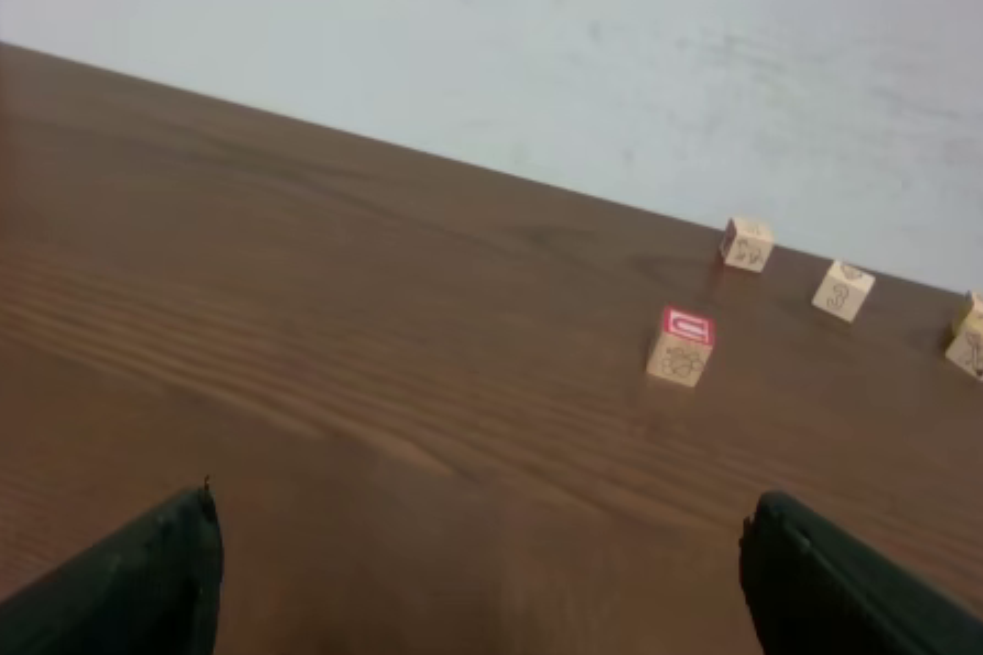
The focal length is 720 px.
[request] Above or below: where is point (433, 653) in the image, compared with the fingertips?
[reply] below
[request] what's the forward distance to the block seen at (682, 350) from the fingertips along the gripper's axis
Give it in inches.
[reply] 10.8
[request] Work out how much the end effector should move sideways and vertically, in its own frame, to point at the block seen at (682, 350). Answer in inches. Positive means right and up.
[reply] +4.4, -5.7
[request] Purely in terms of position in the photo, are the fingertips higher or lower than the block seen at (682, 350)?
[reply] lower
